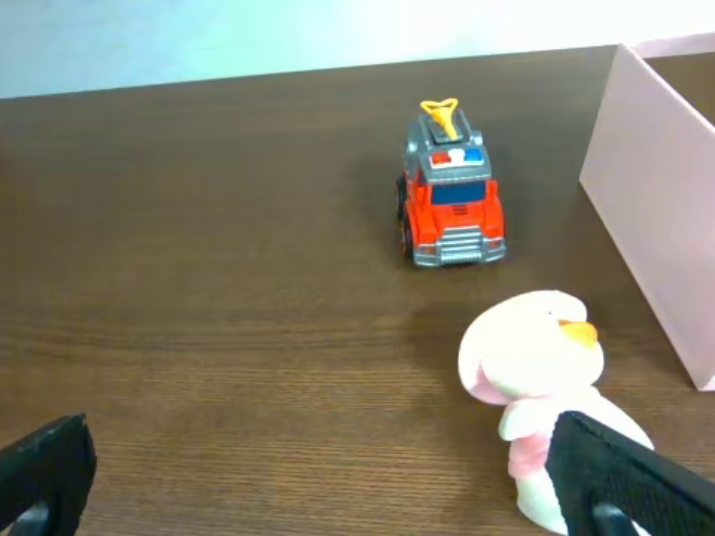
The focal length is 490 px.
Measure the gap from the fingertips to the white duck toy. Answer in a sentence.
The straight-line distance between the gripper tips and the white duck toy is 5.9 inches.
